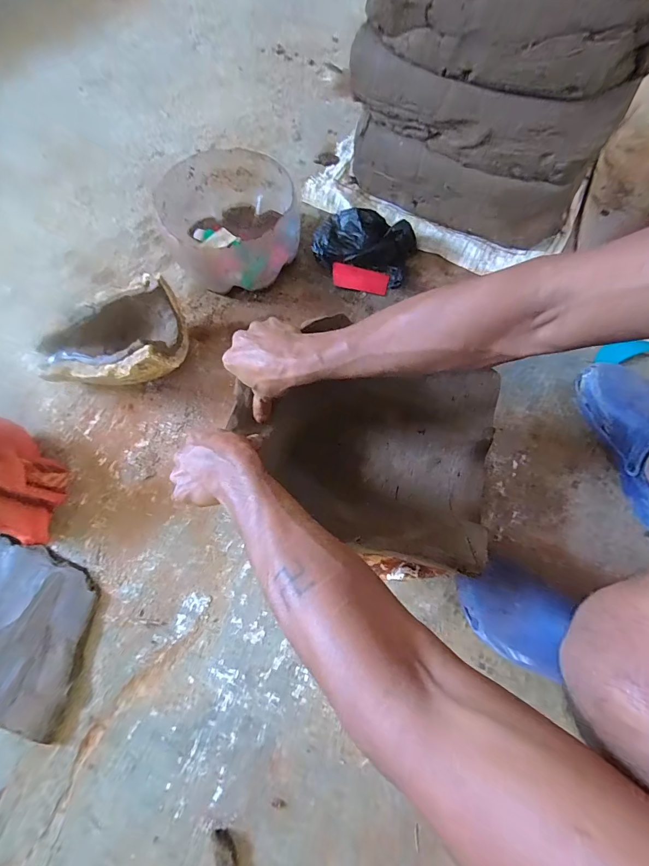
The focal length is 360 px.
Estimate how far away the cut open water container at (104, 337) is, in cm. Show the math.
Edges: (42, 376), (177, 303)
Real size ≈ 25.6 cm
Size in pixels = √((177 − 42)² + (376 − 303)²) = 153 px
Distance from the camera = focal length × real size ÷ size in pixels = 360 × 25.6 ÷ 153 = 60.2 cm
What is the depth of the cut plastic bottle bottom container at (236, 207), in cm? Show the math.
Edges: (157, 217), (300, 217)
Real size ≈ 26.8 cm
Size in pixels = 300 − 157 = 143 px
Distance from the camera = focal length × real size ÷ size in pixels = 360 × 26.8 ÷ 143 = 67.5 cm
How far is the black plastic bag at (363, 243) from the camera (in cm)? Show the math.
Edges: (317, 227), (410, 257)
Real size ≈ 18.8 cm
Size in pixels = √((410 − 317)² + (257 − 227)²) = 98 px
Distance from the camera = focal length × real size ÷ size in pixels = 360 × 18.8 ÷ 98 = 69.1 cm
